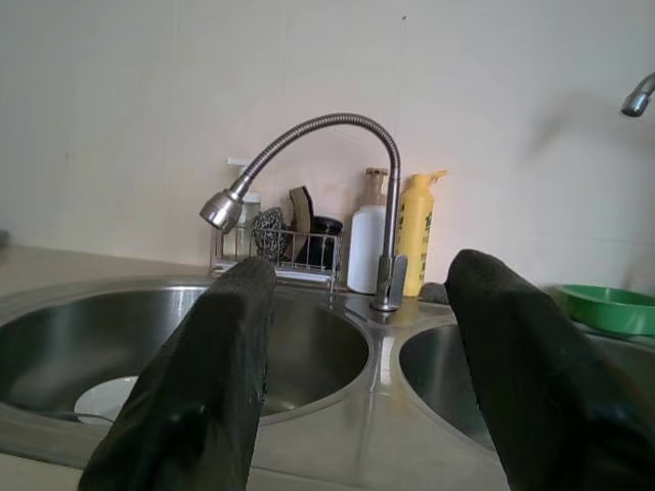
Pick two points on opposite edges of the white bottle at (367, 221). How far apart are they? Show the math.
Real span ~ 18.9 cm
Edge pixels: (361, 293), (373, 167)
Apparent span = sqrt((373 - 361)**2 + (293 - 167)**2) = 127 px
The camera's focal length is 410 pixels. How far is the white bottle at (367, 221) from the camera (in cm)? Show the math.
Distance = focal length * real span / apparent span = 410 * 18.9 / 127 = 61.0 cm
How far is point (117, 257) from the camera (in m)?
0.754
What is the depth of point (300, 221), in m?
0.606
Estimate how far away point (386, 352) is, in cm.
42.7
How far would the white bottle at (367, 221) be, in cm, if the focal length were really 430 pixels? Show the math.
Distance = focal length * real span / apparent span = 430 * 18.9 / 127 = 64.0 cm
